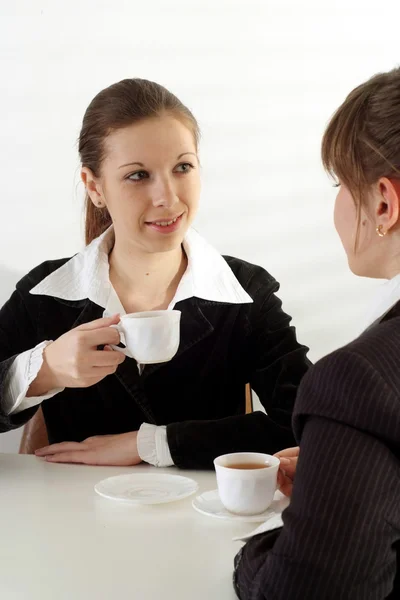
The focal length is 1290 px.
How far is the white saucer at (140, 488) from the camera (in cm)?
186.7
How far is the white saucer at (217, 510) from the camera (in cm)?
176.1
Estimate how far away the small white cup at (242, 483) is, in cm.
171.5
